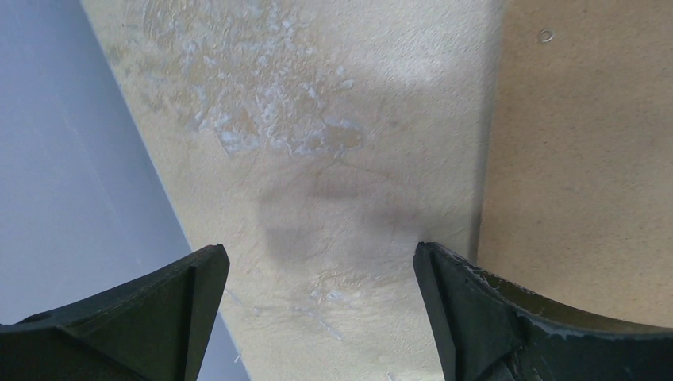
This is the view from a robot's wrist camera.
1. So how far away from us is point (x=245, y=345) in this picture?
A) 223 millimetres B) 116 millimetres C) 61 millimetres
A
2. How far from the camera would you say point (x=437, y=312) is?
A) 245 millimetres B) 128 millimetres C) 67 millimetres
B
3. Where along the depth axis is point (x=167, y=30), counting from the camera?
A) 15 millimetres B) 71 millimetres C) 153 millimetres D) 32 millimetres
C
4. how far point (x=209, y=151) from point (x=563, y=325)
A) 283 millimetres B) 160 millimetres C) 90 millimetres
B
